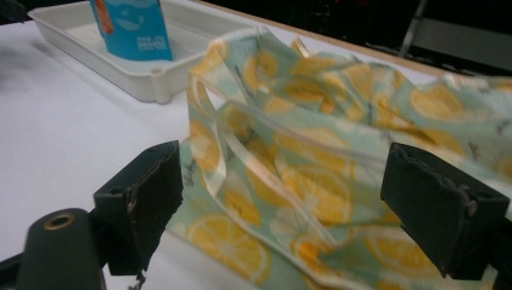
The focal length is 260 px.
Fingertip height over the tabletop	87 millimetres.
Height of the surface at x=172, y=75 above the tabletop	32 millimetres.
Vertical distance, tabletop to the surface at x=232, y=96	81 millimetres.
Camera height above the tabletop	165 millimetres.
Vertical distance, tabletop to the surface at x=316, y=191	33 millimetres.
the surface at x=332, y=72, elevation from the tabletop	50 millimetres.
